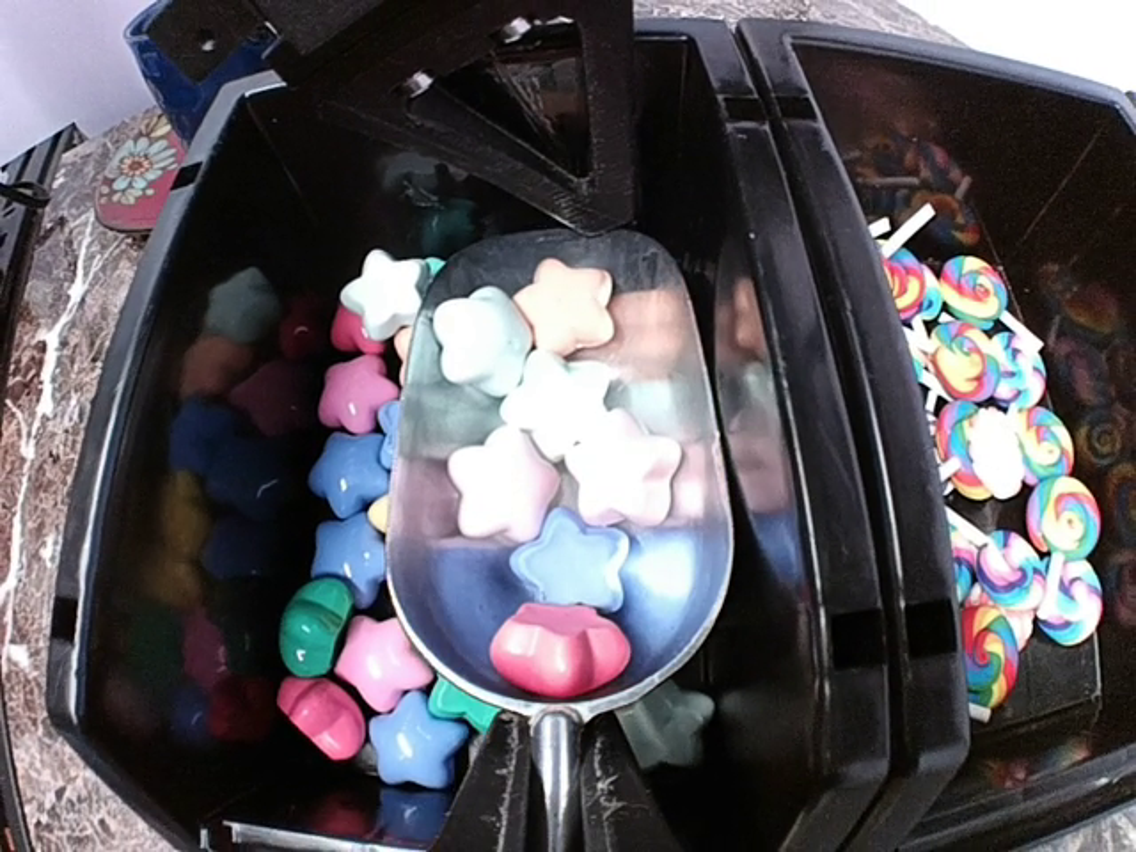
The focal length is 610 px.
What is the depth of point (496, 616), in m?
0.100
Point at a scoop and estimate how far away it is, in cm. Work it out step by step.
Pixel: (455, 590)
Endpoints: (387, 541), (732, 541)
Apparent size = 732 - 387 = 345 px
Actual size ≈ 5.9 cm
Distance from the camera = focal length · actual size / apparent size = 610 · 5.9 / 345 = 10.4 cm
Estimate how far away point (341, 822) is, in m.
0.093
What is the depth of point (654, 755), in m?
0.113
